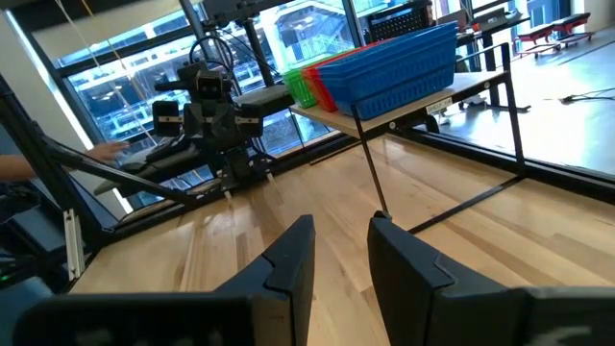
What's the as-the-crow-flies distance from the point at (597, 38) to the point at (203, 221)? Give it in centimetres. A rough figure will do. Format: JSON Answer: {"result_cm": 535}
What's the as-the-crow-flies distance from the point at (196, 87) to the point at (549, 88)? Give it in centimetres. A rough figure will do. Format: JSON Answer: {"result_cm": 361}
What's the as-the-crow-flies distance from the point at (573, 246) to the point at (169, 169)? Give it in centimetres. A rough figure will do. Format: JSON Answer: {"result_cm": 108}
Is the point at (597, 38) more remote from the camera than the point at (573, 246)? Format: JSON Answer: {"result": true}
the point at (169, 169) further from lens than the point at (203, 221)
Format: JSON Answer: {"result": true}
